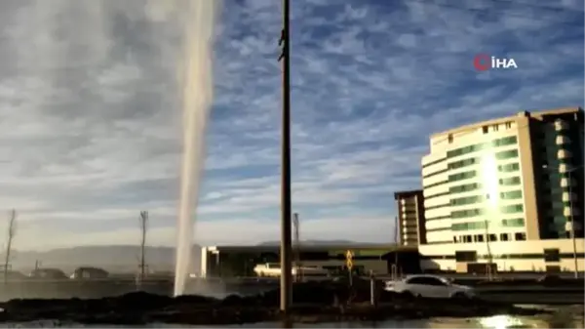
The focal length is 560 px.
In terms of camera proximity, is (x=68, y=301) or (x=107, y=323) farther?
(x=68, y=301)

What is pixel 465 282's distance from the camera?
55531 mm

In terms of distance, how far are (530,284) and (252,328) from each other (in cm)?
3933

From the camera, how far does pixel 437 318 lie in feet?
73.2

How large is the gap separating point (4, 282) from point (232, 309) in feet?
201

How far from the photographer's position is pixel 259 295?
2917 centimetres

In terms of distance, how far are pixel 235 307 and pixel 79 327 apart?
7.93m

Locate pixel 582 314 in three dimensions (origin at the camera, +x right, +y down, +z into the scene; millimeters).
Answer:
(11892, 6156, 23000)

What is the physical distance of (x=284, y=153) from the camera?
2023 centimetres

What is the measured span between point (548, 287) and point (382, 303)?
83.0ft

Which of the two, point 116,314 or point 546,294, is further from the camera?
point 546,294

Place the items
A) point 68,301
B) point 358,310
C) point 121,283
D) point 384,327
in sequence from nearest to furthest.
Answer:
point 384,327 < point 358,310 < point 68,301 < point 121,283

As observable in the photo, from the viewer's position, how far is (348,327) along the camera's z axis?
19141mm

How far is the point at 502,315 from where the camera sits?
23172 mm

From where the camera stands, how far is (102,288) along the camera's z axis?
62.5 meters

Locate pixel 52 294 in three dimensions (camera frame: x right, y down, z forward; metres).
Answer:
(-23.29, 12.57, 54.38)

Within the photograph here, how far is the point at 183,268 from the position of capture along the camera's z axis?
35.6 meters

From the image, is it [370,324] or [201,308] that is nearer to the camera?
[370,324]

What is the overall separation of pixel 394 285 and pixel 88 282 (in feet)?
185

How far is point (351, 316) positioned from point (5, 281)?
63.0 metres

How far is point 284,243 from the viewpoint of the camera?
19.8m

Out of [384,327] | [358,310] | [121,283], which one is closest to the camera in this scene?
[384,327]

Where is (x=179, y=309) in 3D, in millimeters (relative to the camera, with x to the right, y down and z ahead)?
(-4956, 6393, 24688)
